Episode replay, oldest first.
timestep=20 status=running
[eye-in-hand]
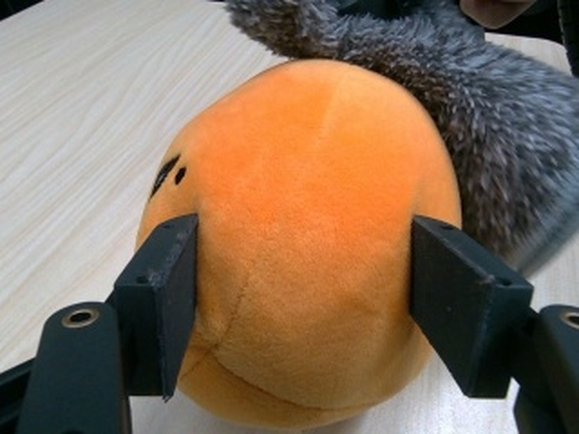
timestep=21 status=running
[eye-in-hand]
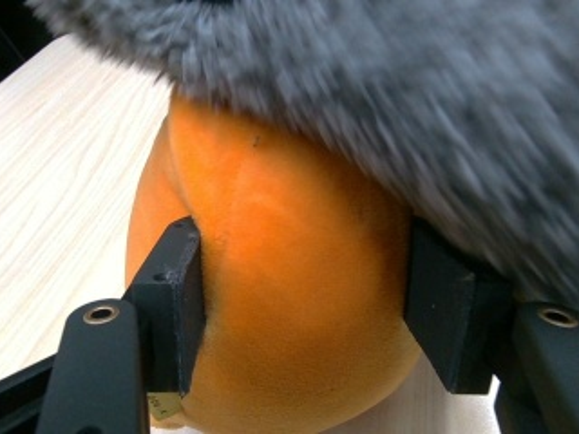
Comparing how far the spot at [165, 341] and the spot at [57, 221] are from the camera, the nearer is the spot at [165, 341].
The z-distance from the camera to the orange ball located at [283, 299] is 8.2 cm.
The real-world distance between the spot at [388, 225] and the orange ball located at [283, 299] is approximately 2.7 cm.
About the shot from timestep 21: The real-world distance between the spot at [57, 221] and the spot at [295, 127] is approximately 26.4 cm.
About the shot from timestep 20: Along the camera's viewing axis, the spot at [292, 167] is 8.4 cm out.
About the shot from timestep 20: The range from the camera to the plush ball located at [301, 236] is 8.1 cm.
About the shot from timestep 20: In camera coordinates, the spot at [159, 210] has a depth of 9.8 cm.
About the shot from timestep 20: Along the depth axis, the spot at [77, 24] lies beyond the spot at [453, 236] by 35.2 cm.
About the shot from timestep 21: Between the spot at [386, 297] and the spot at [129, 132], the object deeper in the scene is the spot at [129, 132].
